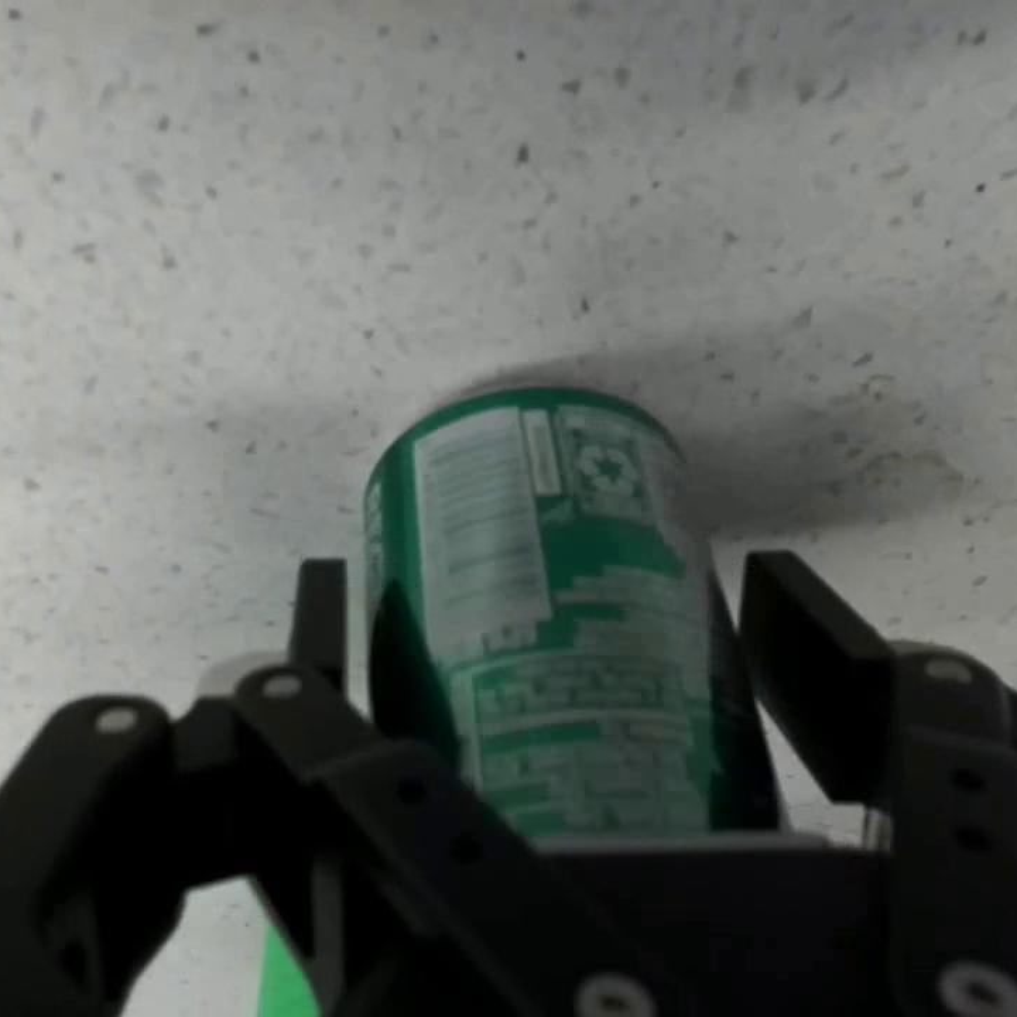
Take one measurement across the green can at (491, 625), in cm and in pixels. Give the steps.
Physical span ≈ 5.1 cm
Edge pixels: (367, 639), (717, 600)
Apparent span = √((717 - 367)² + (639 - 600)²) = 352 px
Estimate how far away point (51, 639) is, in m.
0.219
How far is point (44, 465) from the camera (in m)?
0.183
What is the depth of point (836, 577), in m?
0.218
